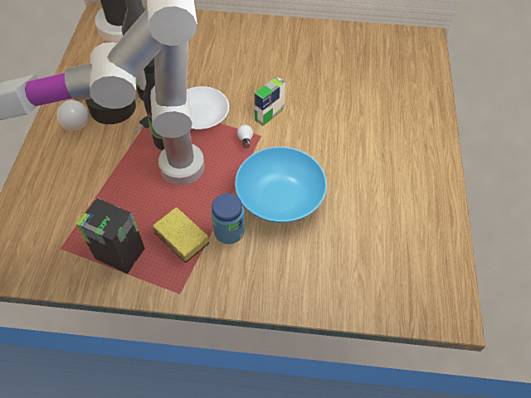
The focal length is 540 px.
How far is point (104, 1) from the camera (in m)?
1.310
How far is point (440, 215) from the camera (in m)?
1.099
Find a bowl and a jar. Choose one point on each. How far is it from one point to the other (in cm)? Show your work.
Bowl: pixel (280, 184), depth ≈ 113.3 cm
Jar: pixel (227, 218), depth ≈ 97.5 cm
Difference in the image plane ≈ 12.1 cm
Depth difference = 113.3 - 97.5 = 15.8 cm
Total distance = sqrt(difference in the image plane^2 + depth difference^2) = sqrt(12.1^2 + 15.8^2) = 19.9 cm
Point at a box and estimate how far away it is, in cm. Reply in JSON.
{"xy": [111, 235], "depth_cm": 91.3}
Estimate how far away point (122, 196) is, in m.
1.116
